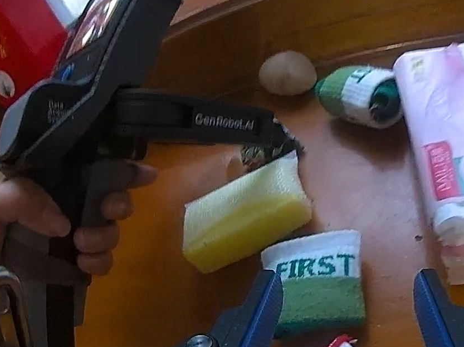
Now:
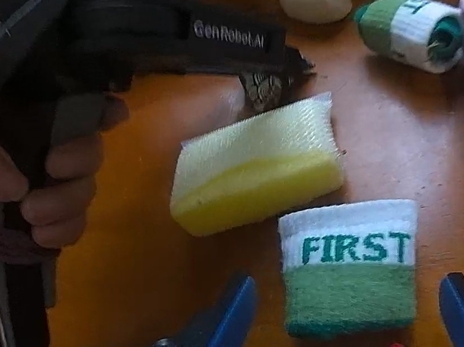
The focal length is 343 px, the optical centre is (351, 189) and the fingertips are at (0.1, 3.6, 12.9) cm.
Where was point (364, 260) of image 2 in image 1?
[319, 274]
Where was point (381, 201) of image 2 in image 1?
[332, 232]
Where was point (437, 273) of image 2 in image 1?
[385, 285]
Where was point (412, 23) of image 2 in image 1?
[357, 91]
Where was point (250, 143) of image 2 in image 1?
[239, 195]
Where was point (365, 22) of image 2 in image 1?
[323, 93]
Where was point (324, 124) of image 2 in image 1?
[291, 175]
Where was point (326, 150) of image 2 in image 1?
[293, 194]
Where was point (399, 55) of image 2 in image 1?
[351, 118]
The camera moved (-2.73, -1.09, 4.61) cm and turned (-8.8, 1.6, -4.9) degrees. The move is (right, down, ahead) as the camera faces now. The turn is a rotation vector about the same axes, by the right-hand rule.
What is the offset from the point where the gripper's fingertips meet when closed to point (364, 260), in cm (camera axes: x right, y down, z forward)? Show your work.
Same point in image 1: (319, 274)
Lens distortion: small
Corrected for the turn = (319, 274) rotated by (8.8, -1.6, 4.9) degrees = (305, 217)
Shift in x = 305 − 364 = -59 px
Pixels from centre = 305 − 351 = -46 px
Depth = (focal length × move right − pixels from centre × move ahead) ÷ shift = (343 × (-2.73) − (-46) × 4.61) ÷ (-59) = (-936.39 − (-212.06)) ÷ (-59) = -724.33 ÷ (-59) = 12.3 cm
Right of the camera = (x − centre x) × depth ÷ focal length = (364 − 351) × 12.3 ÷ 343 = 0.5 cm
Down from the camera = (y − centre y) × depth ÷ focal length = (260 − 189) × 12.3 ÷ 343 = 2.5 cm
From the fingertips = (right, down, depth) − fingertips = (0.5, 2.5, 12.3) − (0.1, 3.6, 12.9) = (0.4, -1.1, -0.6) cm
Between the fingers? maybe
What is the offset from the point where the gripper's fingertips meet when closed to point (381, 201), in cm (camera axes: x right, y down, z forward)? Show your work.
Same point in image 1: (332, 232)
Lens distortion: small
Corrected for the turn = (332, 232) rotated by (8.8, -1.6, 4.9) degrees = (321, 177)
Shift in x = 321 − 381 = -60 px
Pixels from centre = 321 − 351 = -30 px
Depth = (focal length × move right − pixels from centre × move ahead) ÷ shift = (343 × (-2.73) − (-30) × 4.61) ÷ (-60) = (-936.39 − (-138.3)) ÷ (-60) = -798.09 ÷ (-60) = 13.3 cm
Right of the camera = (x − centre x) × depth ÷ focal length = (381 − 351) × 13.3 ÷ 343 = 1.2 cm
Down from the camera = (y − centre y) × depth ÷ focal length = (201 − 189) × 13.3 ÷ 343 = 0.5 cm
From the fingertips = (right, down, depth) − fingertips = (1.2, 0.5, 13.3) − (0.1, 3.6, 12.9) = (1.1, -3.1, 0.4) cm
Between the fingers? no
